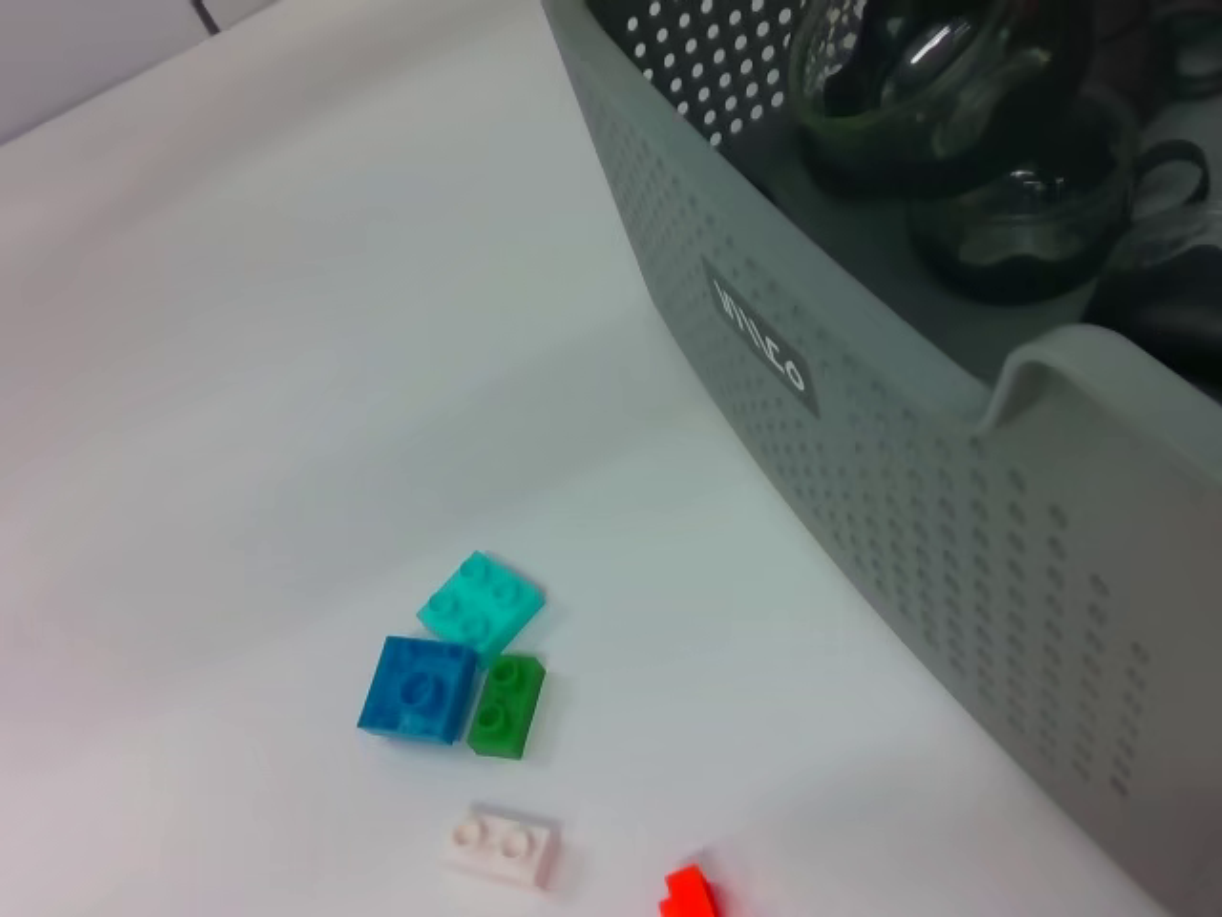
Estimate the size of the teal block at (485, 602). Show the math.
Physical span ~ 3.2 cm
Endpoints: (451, 641), (516, 569)
Apparent span = sqrt((516 - 451)**2 + (641 - 569)**2) = 97 px
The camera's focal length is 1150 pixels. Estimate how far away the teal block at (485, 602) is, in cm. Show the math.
Depth = focal length * physical span / apparent span = 1150 * 3.2 / 97 = 37.9 cm
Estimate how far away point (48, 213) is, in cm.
64.5
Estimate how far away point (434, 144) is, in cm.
58.0
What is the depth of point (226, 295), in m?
0.552
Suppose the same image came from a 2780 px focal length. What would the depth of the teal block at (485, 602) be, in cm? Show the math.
Depth = focal length * physical span / apparent span = 2780 * 3.2 / 97 = 91.7 cm
